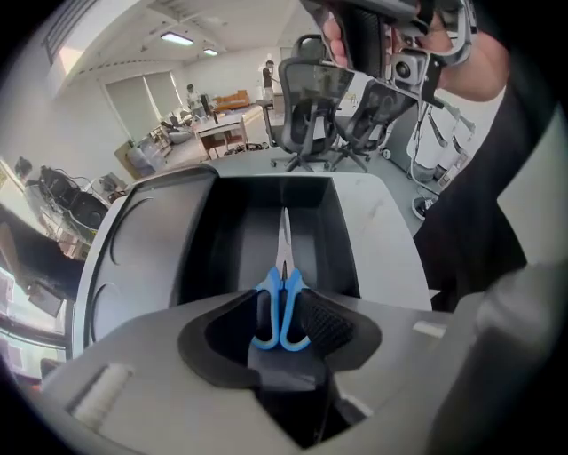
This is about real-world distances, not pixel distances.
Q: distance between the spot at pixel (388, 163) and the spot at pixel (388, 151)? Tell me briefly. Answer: Just about 0.19 m.
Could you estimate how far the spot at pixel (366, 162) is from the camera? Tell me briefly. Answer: Estimated at 1.47 m.
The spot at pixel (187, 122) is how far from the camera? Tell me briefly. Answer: It's about 3.70 m away.
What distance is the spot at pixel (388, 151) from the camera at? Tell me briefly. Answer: 1.43 m.
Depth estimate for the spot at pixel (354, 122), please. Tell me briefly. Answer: 0.89 m from the camera.
